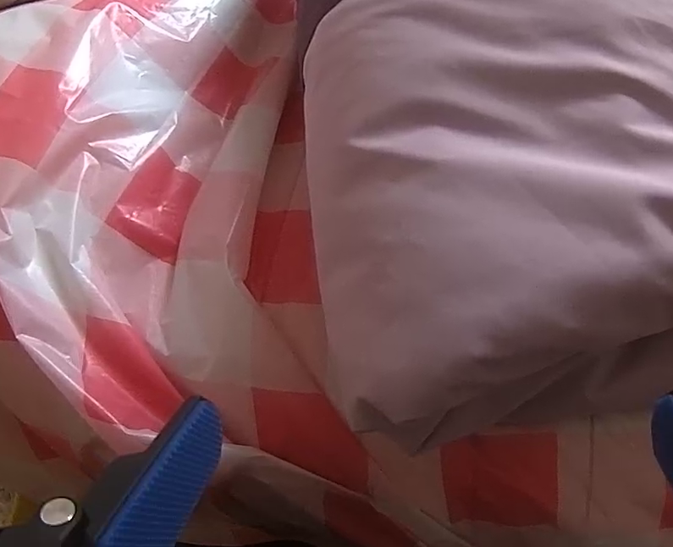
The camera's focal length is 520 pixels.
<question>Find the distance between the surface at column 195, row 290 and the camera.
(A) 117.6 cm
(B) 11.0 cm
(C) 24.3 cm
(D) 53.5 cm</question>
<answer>(C) 24.3 cm</answer>
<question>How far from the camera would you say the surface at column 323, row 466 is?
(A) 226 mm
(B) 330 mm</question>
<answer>(A) 226 mm</answer>
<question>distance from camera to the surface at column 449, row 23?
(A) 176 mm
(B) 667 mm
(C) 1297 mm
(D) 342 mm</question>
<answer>(A) 176 mm</answer>
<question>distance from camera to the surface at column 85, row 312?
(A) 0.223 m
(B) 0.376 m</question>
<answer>(A) 0.223 m</answer>
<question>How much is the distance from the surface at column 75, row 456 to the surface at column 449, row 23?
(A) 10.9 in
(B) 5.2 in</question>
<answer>(A) 10.9 in</answer>
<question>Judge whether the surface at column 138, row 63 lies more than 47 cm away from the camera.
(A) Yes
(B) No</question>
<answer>(B) No</answer>
